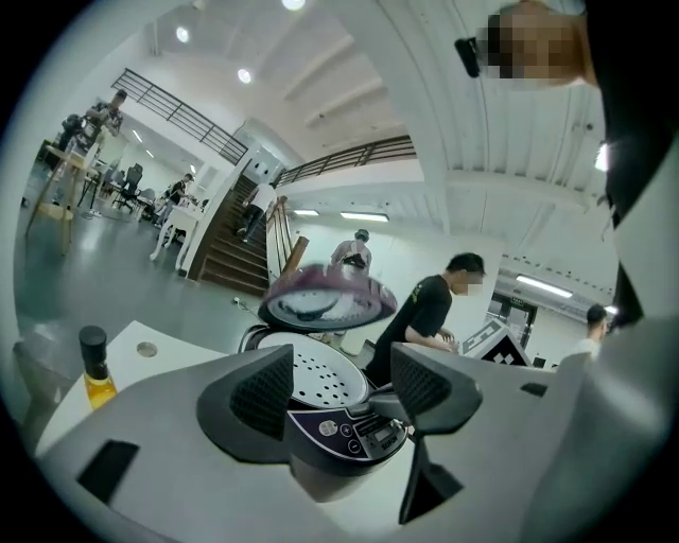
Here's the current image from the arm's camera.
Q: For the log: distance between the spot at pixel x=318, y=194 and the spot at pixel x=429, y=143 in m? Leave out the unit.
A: 2.49
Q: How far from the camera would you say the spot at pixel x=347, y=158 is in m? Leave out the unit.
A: 3.19
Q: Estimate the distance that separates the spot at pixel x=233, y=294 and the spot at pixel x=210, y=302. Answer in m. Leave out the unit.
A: 0.56
